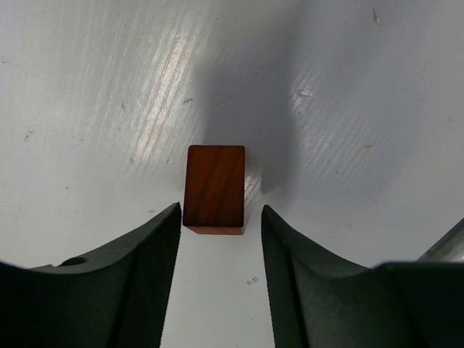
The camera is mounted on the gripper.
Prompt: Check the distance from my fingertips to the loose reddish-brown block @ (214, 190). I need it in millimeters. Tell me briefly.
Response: The loose reddish-brown block @ (214, 190) lies roughly 14 mm from the fingertips.

